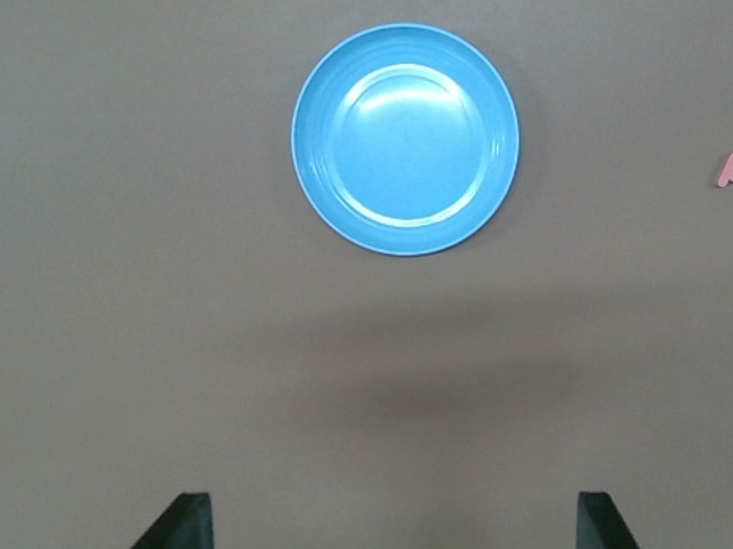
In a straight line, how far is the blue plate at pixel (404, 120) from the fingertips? 43.5 centimeters
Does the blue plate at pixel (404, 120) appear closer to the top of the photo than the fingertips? yes
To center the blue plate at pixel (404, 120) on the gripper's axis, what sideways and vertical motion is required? 1.8 centimeters to the left, then 16.3 centimeters up
